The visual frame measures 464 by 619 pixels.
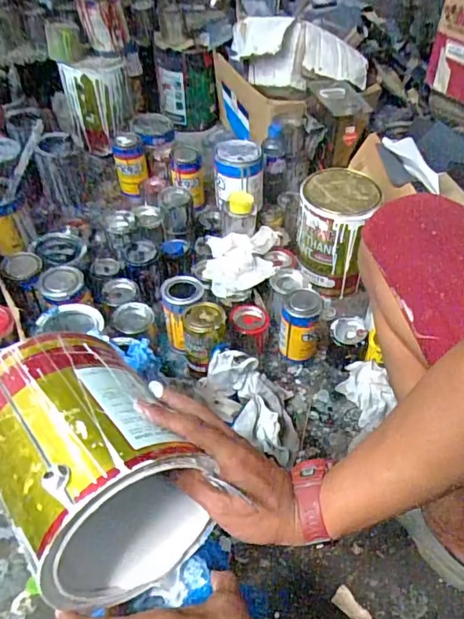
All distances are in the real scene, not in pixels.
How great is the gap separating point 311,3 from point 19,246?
0.962 metres

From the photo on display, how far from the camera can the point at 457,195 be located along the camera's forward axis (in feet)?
3.588

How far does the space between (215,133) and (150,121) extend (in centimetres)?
23.0

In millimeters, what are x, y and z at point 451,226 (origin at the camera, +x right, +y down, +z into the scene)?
(222, -82, 482)

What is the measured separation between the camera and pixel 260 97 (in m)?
1.253

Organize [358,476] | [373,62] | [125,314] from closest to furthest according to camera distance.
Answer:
[358,476] < [125,314] < [373,62]

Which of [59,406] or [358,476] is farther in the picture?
[59,406]

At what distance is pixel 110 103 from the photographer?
139.3 cm

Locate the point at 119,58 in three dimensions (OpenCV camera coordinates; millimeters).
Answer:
(-267, -620, 1391)

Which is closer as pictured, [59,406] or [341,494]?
[341,494]

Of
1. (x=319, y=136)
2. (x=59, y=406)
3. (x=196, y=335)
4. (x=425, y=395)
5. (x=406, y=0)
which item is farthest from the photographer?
(x=406, y=0)

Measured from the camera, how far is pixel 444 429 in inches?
13.02

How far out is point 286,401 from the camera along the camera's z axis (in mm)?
877

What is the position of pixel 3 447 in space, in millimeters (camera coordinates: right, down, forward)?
(-184, 117, 427)

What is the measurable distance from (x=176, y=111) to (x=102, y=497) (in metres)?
1.351

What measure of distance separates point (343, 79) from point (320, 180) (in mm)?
404

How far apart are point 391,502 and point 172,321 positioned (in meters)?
0.615

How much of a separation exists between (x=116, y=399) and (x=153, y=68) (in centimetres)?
128.1

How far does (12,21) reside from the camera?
144.4cm

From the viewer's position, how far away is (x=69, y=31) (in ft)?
4.388

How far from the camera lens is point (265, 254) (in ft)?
3.457

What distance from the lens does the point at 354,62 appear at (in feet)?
4.137

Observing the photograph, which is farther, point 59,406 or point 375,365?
point 375,365
